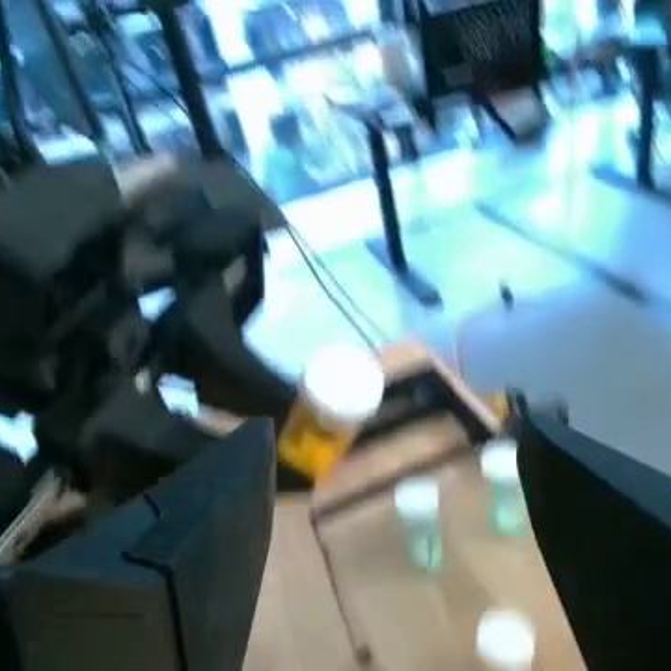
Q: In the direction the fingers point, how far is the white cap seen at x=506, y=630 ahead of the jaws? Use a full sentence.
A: Moving straight along its axis, the tool tip reaches the level of the white cap seen at x=506, y=630 after 121 millimetres.
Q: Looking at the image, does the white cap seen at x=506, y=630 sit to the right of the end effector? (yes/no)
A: yes
